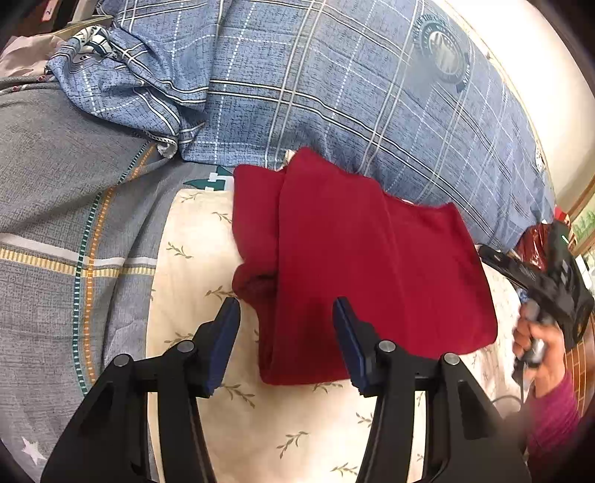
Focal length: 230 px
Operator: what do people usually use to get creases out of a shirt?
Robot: an iron
Operator: If I'm looking through this camera, how far away is the dark red garment at (357,260)? (in millimeters) Digits only.
Robot: 190
Operator: Which lies at a shorter distance from the camera: the bulky blue plaid quilt at (335,93) or point (394,191)?
Robot: bulky blue plaid quilt at (335,93)
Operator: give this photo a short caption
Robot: folded red cloth among patterned fabrics
Operator: For point (170,106) and point (468,297), which is farther from the camera?
Robot: point (468,297)
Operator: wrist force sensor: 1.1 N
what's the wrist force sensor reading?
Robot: 1.1 N
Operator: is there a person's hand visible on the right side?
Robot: yes, there is
Operator: In three-dimensional space, how far apart are the dark red garment at (357,260) and the bulky blue plaid quilt at (335,93)? (in millimeters) Digits only.
Robot: 208
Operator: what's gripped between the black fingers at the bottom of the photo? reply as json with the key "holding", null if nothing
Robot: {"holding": null}
